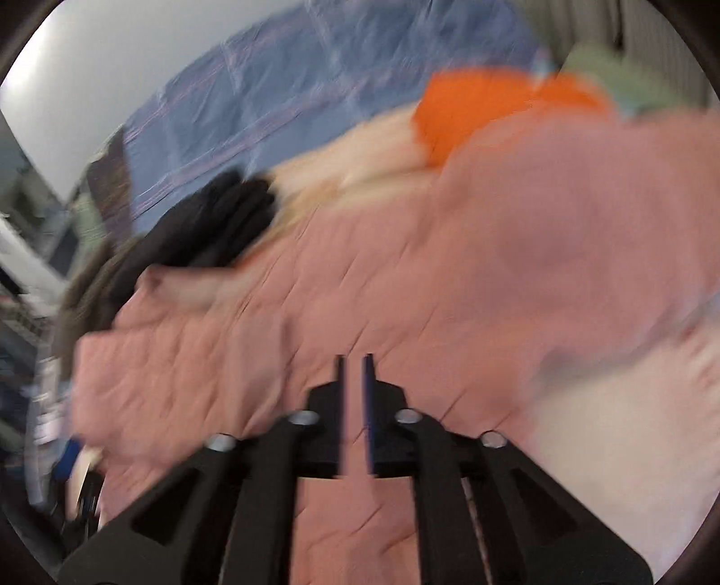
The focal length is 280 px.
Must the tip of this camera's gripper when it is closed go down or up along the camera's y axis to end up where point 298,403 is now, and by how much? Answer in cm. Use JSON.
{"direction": "down", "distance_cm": 3.7}

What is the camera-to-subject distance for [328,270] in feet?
0.702

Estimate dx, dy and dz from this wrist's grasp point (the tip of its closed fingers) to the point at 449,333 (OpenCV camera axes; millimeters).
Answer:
(51, -14, 20)

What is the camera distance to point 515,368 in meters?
0.119

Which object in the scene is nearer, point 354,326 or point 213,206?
point 354,326

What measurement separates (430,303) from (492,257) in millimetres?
47

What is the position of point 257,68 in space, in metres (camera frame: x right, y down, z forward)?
(-0.310, -0.698, 0.603)

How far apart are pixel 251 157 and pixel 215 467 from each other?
2.719 feet

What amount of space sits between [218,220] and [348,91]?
1.900 ft

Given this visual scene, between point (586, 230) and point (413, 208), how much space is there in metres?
0.125

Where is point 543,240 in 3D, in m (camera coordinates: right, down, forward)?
(0.098, -0.028, 0.120)

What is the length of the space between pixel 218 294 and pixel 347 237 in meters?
0.148

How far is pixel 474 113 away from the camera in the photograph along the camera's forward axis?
204 mm

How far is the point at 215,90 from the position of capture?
2.065 ft

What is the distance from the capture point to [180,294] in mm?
261

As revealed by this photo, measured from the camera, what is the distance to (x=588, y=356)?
111 mm

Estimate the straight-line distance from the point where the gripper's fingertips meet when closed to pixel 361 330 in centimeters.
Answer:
5.0

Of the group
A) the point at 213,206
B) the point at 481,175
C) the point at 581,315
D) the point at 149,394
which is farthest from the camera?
the point at 213,206

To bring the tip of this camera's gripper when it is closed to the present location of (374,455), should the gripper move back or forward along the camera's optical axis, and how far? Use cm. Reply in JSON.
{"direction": "back", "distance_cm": 6.0}

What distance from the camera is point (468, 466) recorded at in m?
0.064

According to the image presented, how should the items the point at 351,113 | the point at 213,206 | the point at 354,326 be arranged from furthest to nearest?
1. the point at 351,113
2. the point at 213,206
3. the point at 354,326

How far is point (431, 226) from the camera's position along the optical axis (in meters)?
0.184

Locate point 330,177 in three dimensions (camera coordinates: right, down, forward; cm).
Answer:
(-4.4, -18.8, 42.4)

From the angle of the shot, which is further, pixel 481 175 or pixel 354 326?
pixel 354 326

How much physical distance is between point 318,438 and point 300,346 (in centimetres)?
12.1

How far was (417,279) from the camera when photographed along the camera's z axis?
17.4 cm

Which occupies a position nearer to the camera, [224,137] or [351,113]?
[351,113]
